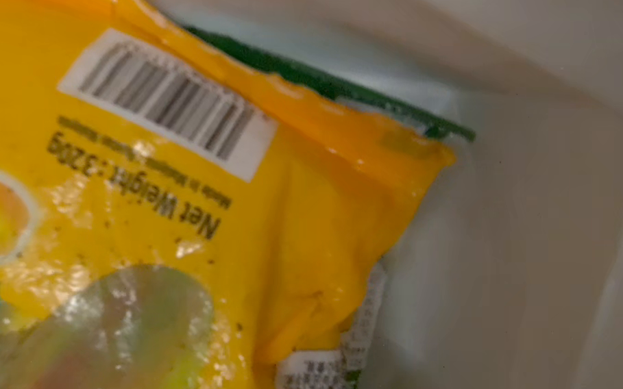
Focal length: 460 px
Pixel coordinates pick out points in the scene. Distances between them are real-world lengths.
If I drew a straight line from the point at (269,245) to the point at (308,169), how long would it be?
0.02 meters.

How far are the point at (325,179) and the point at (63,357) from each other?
0.07 meters.

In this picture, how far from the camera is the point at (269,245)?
0.11 meters.

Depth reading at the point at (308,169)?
0.11 meters.

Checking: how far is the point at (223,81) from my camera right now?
0.11 meters.

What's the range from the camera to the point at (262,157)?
0.11 meters.

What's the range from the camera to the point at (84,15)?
0.10 meters.

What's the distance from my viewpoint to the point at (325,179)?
0.11 meters.

